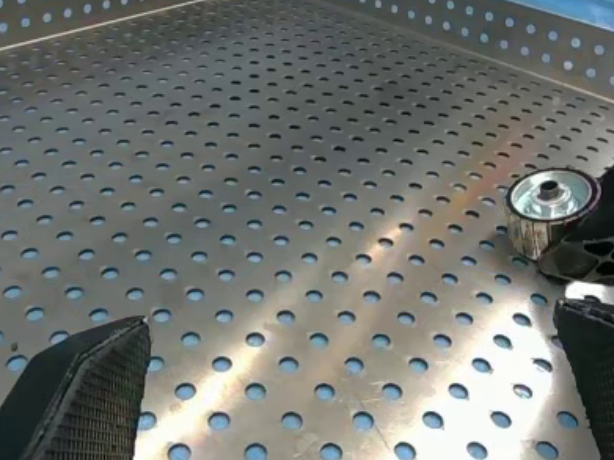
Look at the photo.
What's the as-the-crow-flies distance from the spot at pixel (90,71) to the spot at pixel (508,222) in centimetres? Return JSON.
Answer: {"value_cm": 24.4}
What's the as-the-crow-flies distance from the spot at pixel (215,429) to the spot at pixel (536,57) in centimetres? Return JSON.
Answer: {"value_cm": 33.5}
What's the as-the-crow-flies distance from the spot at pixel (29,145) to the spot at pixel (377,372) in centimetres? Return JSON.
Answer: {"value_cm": 19.6}
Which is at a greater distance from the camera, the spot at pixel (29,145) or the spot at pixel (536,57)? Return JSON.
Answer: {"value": "spot at pixel (536,57)"}
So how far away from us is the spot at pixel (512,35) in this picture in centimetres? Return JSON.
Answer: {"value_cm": 41.2}
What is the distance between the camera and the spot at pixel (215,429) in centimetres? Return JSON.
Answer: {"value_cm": 17.7}
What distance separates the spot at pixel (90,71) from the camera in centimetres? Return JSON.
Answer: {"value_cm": 35.5}
